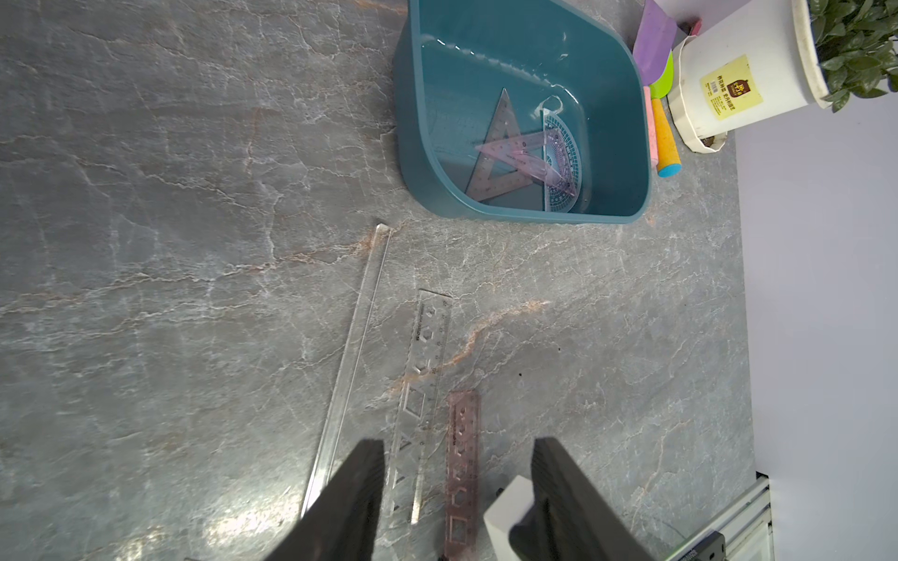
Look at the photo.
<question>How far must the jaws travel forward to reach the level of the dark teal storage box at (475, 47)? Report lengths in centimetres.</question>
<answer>27.0 centimetres.</answer>
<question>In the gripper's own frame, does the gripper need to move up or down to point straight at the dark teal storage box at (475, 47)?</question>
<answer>Move the gripper up.</answer>
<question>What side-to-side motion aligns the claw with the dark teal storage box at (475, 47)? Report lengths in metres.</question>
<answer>Approximately 0.021 metres right.</answer>
